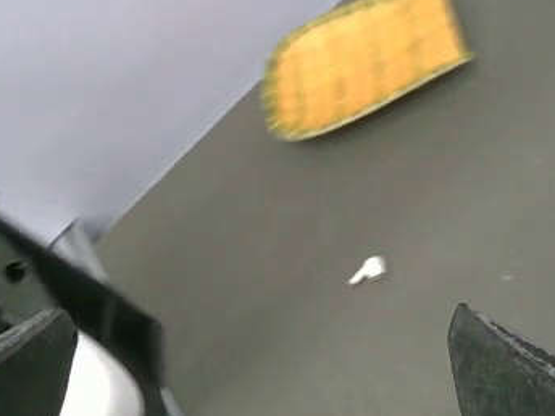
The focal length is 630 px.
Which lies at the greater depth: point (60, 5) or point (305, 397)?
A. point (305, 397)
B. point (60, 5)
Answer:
B
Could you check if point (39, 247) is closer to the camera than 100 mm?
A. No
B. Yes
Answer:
A
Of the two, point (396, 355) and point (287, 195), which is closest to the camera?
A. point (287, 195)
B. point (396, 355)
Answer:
B
